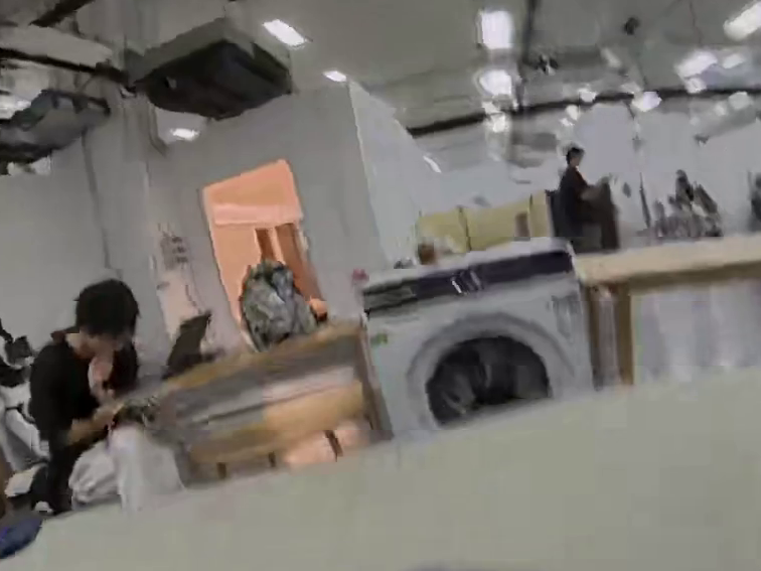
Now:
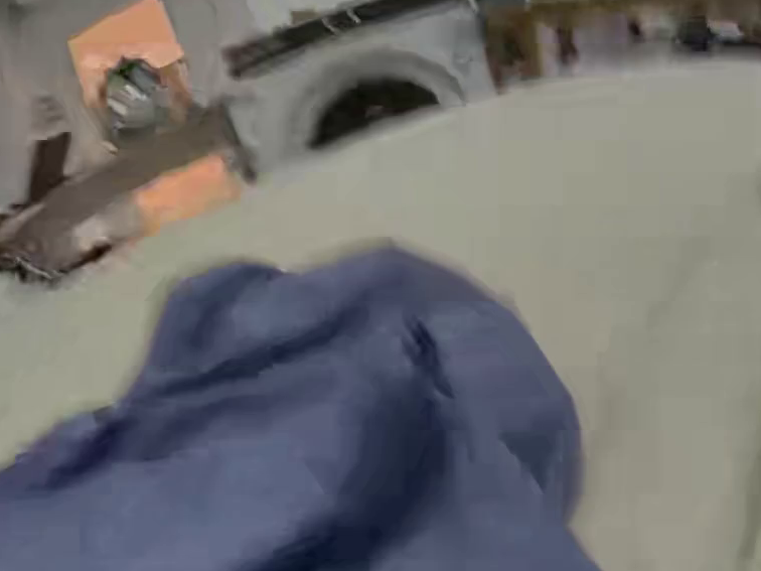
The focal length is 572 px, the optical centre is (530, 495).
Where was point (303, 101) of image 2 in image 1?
[426, 347]
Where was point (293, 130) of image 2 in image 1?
[415, 372]
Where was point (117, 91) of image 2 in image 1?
[260, 293]
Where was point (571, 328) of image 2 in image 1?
out of view
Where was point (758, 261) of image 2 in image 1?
out of view
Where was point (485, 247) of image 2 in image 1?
out of view
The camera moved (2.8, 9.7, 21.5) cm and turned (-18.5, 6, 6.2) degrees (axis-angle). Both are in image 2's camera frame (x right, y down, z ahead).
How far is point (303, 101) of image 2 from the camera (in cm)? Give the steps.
Same point in image 1: (426, 347)
Lens distortion: too large to triangulate
Estimated depth ≈ 106.3 cm
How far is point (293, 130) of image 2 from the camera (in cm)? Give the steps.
Same point in image 1: (415, 372)
Lens distortion: too large to triangulate
Estimated depth ≈ 110.9 cm
